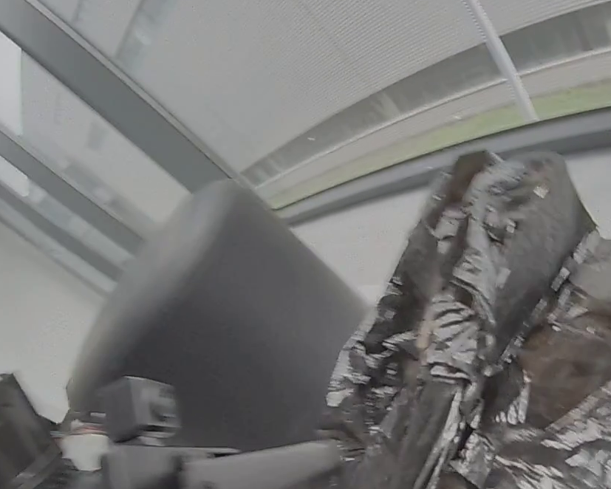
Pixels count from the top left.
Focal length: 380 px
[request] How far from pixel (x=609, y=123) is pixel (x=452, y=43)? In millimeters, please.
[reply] About 337 millimeters apart.
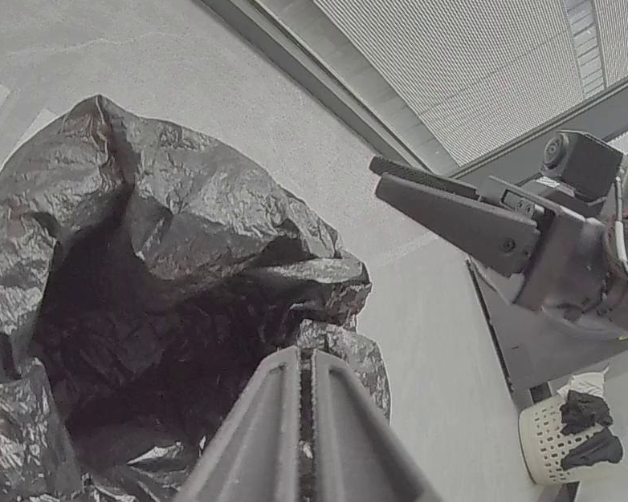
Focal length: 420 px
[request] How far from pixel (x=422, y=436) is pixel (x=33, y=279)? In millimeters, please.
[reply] About 831 millimeters apart.
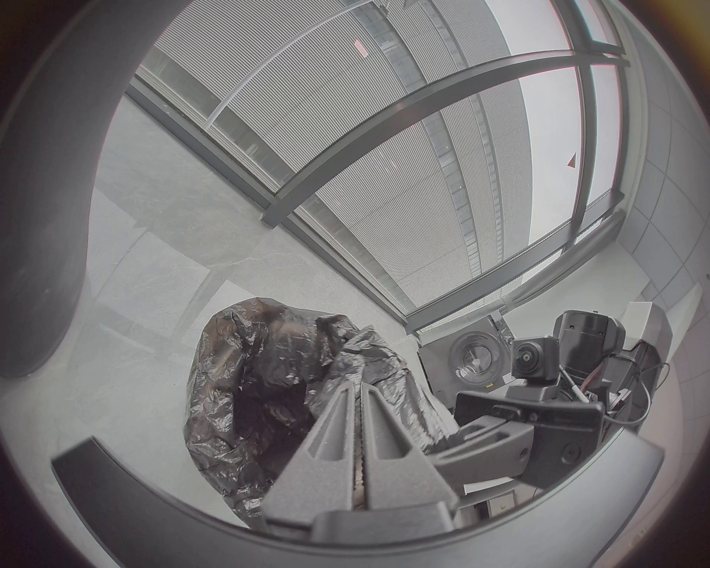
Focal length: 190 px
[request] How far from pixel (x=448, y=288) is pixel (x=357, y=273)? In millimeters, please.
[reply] About 808 millimeters apart.
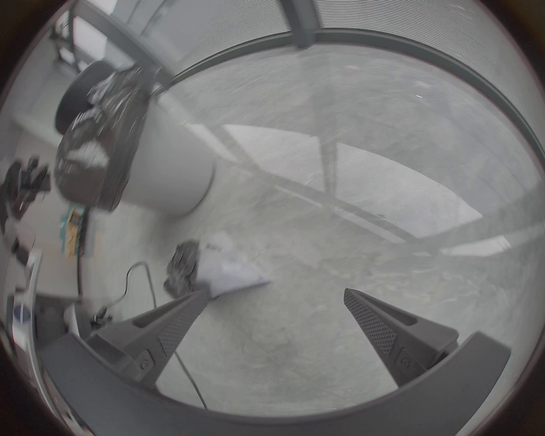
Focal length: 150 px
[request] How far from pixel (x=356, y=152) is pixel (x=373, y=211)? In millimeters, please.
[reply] About 105 millimeters apart.
